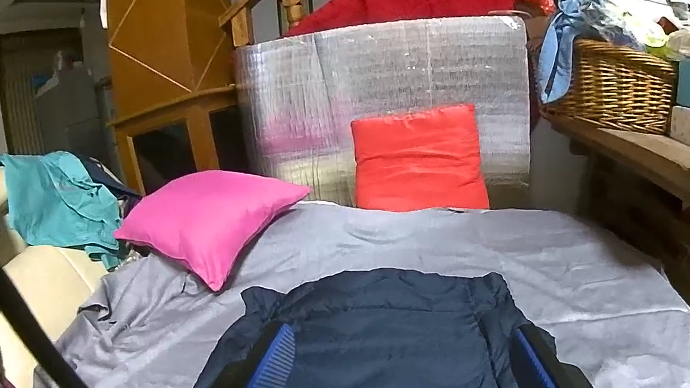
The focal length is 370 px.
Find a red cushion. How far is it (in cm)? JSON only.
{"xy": [414, 160], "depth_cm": 111.1}
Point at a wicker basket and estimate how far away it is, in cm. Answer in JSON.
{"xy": [620, 87], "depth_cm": 70.6}
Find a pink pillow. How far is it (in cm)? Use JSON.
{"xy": [197, 220], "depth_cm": 73.9}
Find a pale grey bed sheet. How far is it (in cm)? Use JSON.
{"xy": [141, 342], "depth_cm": 59.0}
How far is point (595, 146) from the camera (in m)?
0.859
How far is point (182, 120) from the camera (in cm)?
101.1
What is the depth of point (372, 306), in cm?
52.1
